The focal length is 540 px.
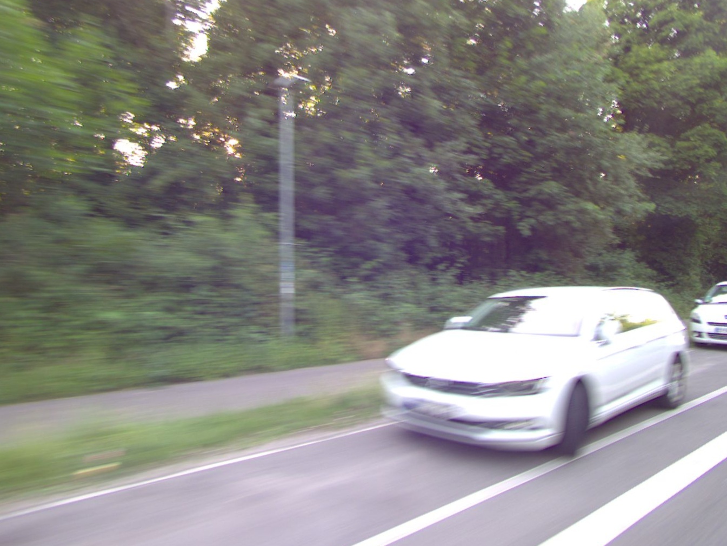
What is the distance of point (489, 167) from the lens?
2346 centimetres

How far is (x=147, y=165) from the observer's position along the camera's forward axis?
15.5m

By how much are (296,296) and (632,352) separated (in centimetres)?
668

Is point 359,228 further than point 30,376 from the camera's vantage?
Yes

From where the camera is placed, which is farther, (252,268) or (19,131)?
(252,268)

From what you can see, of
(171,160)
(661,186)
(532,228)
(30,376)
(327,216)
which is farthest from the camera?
(661,186)

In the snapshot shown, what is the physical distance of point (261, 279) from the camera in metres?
10.8

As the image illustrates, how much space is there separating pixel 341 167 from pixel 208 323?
20.9ft

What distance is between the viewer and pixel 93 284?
9443mm

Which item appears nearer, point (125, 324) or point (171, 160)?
point (125, 324)

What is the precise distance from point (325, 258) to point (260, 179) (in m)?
3.21

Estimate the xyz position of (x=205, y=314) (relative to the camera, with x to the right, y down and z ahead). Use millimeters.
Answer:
(-2860, 724, 9553)

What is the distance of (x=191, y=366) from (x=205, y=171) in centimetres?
843

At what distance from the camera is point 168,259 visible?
30.8 feet

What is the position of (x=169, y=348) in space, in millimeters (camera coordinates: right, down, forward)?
(-3164, 1189, 8614)

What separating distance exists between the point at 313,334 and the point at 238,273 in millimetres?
2002

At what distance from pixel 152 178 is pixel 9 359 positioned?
8.06 meters

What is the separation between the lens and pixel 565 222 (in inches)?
808

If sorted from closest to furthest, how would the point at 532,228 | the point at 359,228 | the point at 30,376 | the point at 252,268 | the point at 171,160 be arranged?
the point at 30,376 < the point at 252,268 < the point at 359,228 < the point at 171,160 < the point at 532,228

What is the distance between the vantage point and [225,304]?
10.1 meters

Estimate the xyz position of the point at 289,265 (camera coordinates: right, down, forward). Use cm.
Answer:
(-166, -15, 1181)

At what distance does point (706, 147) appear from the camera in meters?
25.2

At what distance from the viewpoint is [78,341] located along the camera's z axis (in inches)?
333
